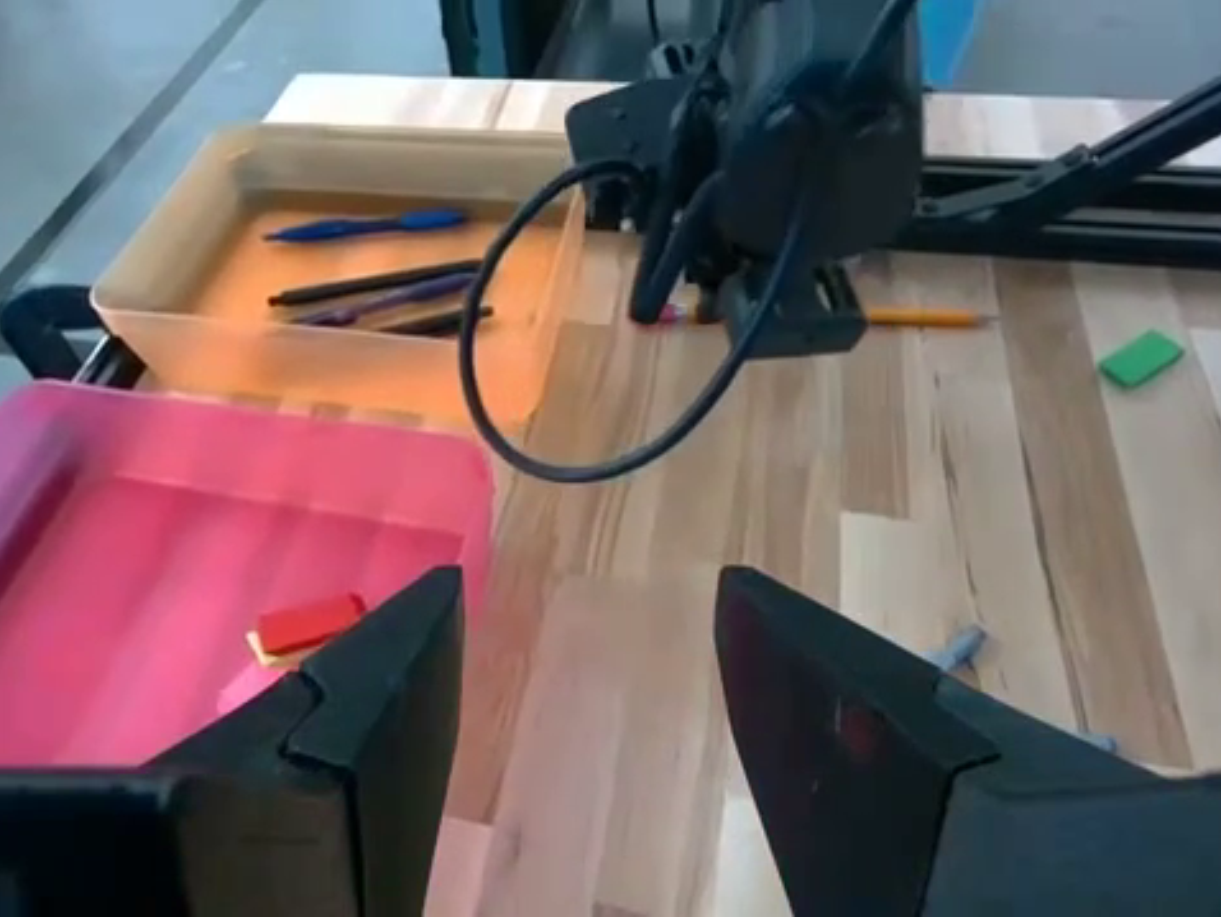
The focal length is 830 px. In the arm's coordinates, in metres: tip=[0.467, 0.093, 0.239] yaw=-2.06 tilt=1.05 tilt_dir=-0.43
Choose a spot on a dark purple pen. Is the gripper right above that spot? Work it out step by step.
Dark purple pen: at (430, 289)
Spot straight below the gripper: below the image
Offset right in the image ≈ -0.097 m
Offset up in the image ≈ 0.359 m
Image right, in the arm's axes = (cos(yaw), sin(yaw)) = (cos(-2.06), sin(-2.06)) = (-0.470, -0.883)
Image up, in the arm's axes = (-sin(yaw), cos(yaw)) = (0.883, -0.470)
Move = offset right × image right + offset up × image up = -0.097 × (-0.470, -0.883) + 0.359 × (0.883, -0.470) = (0.363, -0.083) m
New position = tip + move = (0.467, 0.093) + (0.363, -0.083) = (0.830, 0.010) m
Distance to move = √(0.363² + (-0.083)²) = 0.372 m
Lined up (within 0.02 m)? 0.372 ≥ 0.02, so no
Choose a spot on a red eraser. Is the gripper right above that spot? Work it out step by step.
Red eraser: at (295, 627)
Spot straight below the gripper: below the image
Offset right in the image ≈ -0.139 m
Offset up in the image ≈ 0.124 m
Image right, in the arm's axes = (cos(yaw), sin(yaw)) = (cos(-2.06), sin(-2.06)) = (-0.470, -0.883)
Image up, in the arm's axes = (-sin(yaw), cos(yaw)) = (0.883, -0.470)
Move = offset right × image right + offset up × image up = -0.139 × (-0.470, -0.883) + 0.124 × (0.883, -0.470) = (0.175, 0.064) m
New position = tip + move = (0.467, 0.093) + (0.175, 0.064) = (0.642, 0.157) m
Distance to move = √(0.175² + 0.064²) = 0.186 m
Lined up (within 0.02 m)? 0.186 ≥ 0.02, so no
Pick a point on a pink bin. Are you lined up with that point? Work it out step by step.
Pink bin: at (134, 517)
Spot straight below the gripper: below the image
Offset right in the image ≈ -0.247 m
Offset up in the image ≈ 0.205 m
Image right, in the arm's axes = (cos(yaw), sin(yaw)) = (cos(-2.06), sin(-2.06)) = (-0.470, -0.883)
Image up, in the arm's axes = (-sin(yaw), cos(yaw)) = (0.883, -0.470)
Move = offset right × image right + offset up × image up = -0.247 × (-0.470, -0.883) + 0.205 × (0.883, -0.470) = (0.297, 0.122) m
New position = tip + move = (0.467, 0.093) + (0.297, 0.122) = (0.764, 0.215) m
Distance to move = √(0.297² + 0.122²) = 0.321 m
Lined up (within 0.02 m)? 0.321 ≥ 0.02, so no
